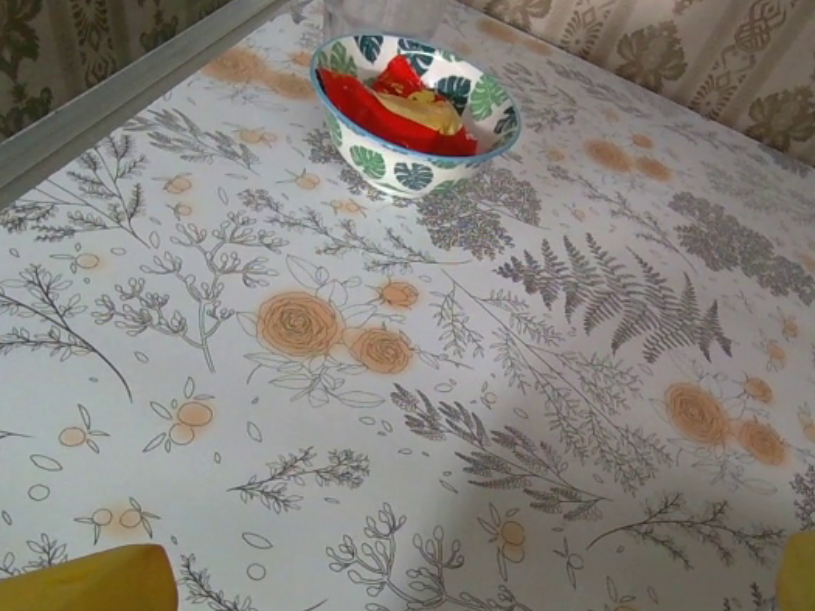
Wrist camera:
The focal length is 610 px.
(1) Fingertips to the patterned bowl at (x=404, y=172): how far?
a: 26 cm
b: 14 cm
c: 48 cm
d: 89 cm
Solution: a
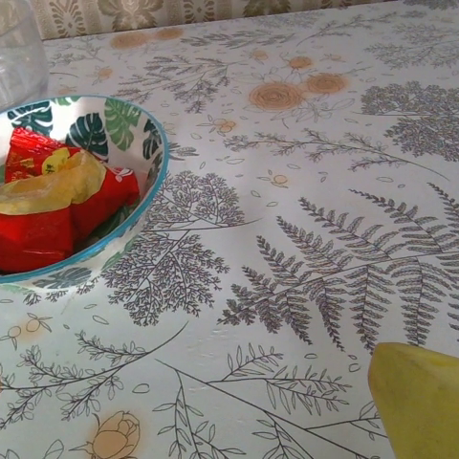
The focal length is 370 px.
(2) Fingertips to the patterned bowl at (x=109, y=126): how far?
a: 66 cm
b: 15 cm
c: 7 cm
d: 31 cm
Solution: b
